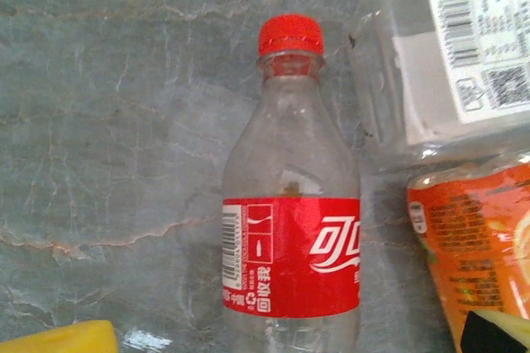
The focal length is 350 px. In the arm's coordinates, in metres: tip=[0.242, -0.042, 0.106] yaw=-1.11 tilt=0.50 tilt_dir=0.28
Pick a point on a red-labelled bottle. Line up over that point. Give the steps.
Red-labelled bottle: pixel (289, 252)
Spot straight below the gripper: (278, 295)
Offset right in the image: about 0.005 m
Offset up in the image: about 0.017 m
Image right, in the arm's axes = (cos(yaw), sin(yaw)) = (cos(-1.11), sin(-1.11)) = (0.445, -0.896)
Image up, in the arm's axes = (-sin(yaw), cos(yaw)) = (0.896, 0.445)
Move = offset right * image right + offset up * image up = 0.005 * (0.445, -0.896) + 0.017 * (0.896, 0.445) = (0.017, 0.003) m
Goal = tip + move = (0.242, -0.042) + (0.017, 0.003) = (0.259, -0.039) m
Distance to move = sqrt(0.017^2 + 0.003^2) = 0.017 m
Lined up before the move (within 0.02 m)? 0.017 < 0.02, so yes
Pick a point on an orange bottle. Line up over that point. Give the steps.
Orange bottle: pixel (503, 242)
Spot straight below the gripper: (278, 295)
Offset right in the image: about 0.089 m
Offset up in the image: about 0.018 m
Image right, in the arm's axes = (cos(yaw), sin(yaw)) = (cos(-1.11), sin(-1.11)) = (0.445, -0.896)
Image up, in the arm's axes = (-sin(yaw), cos(yaw)) = (0.896, 0.445)
Move = offset right * image right + offset up * image up = 0.089 * (0.445, -0.896) + 0.018 * (0.896, 0.445) = (0.056, -0.072) m
Goal = tip + move = (0.242, -0.042) + (0.056, -0.072) = (0.298, -0.114) m
Distance to move = sqrt(0.056^2 + (-0.072)^2) = 0.091 m
Lined up before the move (within 0.02 m)? 0.091 >= 0.02, so no
